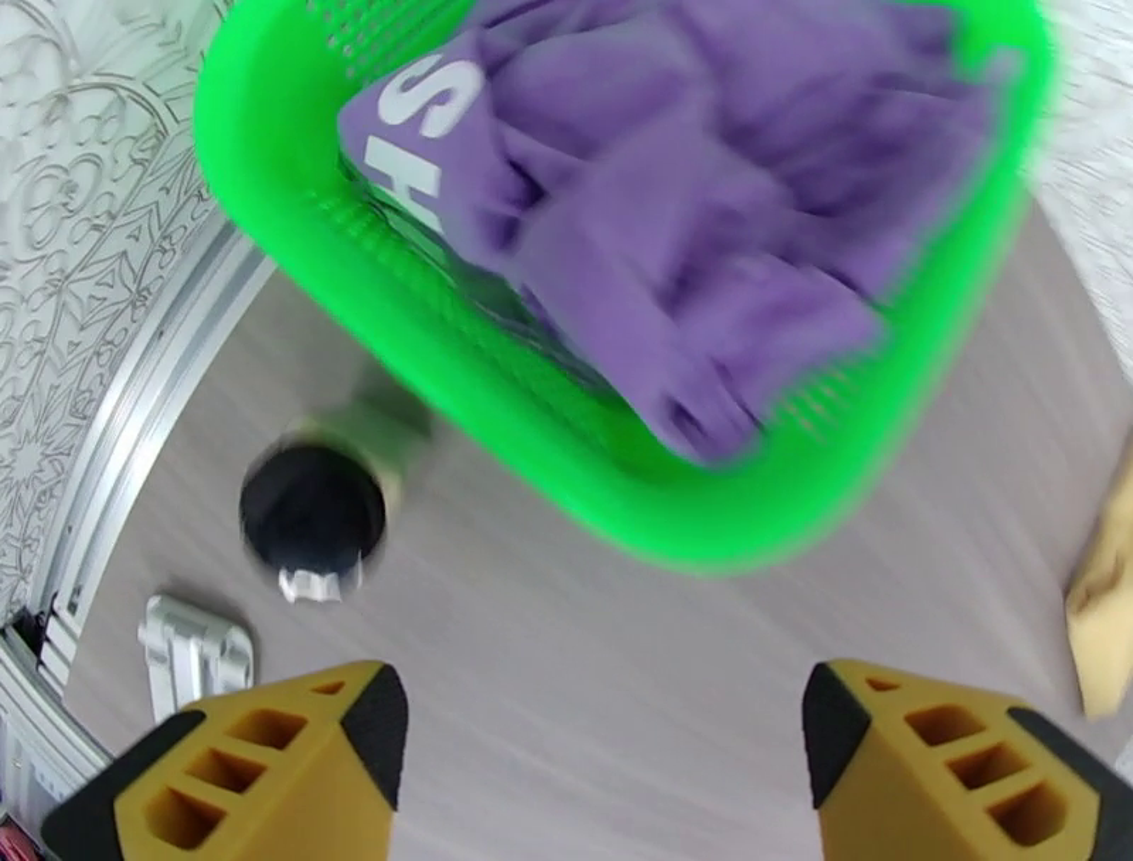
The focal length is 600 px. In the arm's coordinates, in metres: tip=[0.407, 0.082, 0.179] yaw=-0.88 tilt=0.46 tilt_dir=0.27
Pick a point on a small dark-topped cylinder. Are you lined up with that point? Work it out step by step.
Small dark-topped cylinder: pixel (312, 514)
Going straight down, the gripper lands at: (507, 510)
Gap right in the picture ≈ -0.061 m
Gap up in the picture ≈ 0.021 m
Picture right, in the arm's axes = (cos(yaw), sin(yaw)) = (cos(-0.88), sin(-0.88)) = (0.637, -0.771)
Picture up, in the arm's axes = (-sin(yaw), cos(yaw)) = (0.771, 0.637)
Move = gap right × picture right + gap up × picture up = -0.061 × (0.637, -0.771) + 0.021 × (0.771, 0.637) = (-0.023, 0.060) m
Target = tip + move = (0.407, 0.082) + (-0.023, 0.060) = (0.384, 0.142) m
Length of the move = √((-0.023)² + 0.060²) = 0.064 m
Lined up (within 0.02 m)? 0.064 ≥ 0.02, so no
